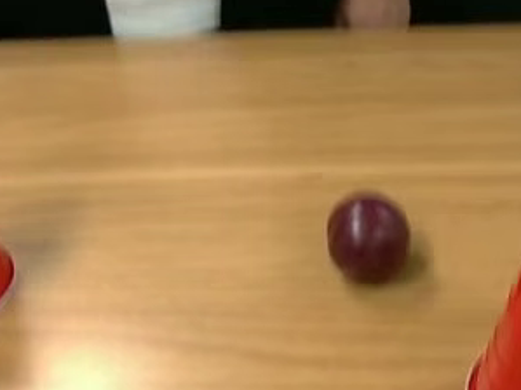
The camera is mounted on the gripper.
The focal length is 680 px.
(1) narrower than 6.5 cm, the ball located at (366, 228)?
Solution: Yes
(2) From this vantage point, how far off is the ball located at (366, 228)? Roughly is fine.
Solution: Estimated at 39 cm.
